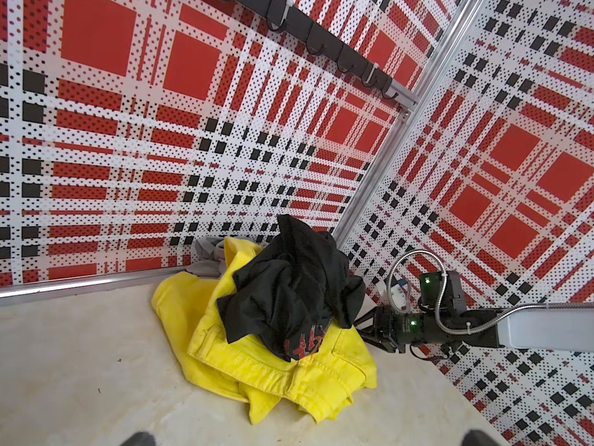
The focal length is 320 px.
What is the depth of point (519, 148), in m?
0.683
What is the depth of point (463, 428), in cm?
67.4
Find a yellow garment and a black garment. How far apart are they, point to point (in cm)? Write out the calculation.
Yellow garment: at (237, 369), depth ~ 46.9 cm
Black garment: at (297, 287), depth ~ 50.6 cm
Difference in the image plane ~ 14.2 cm
Depth difference = 50.6 - 46.9 = 3.7 cm
Total distance = sqrt(difference in the image plane**2 + depth difference**2) = sqrt(14.2**2 + 3.7**2) = 14.7 cm
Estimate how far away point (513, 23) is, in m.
0.665
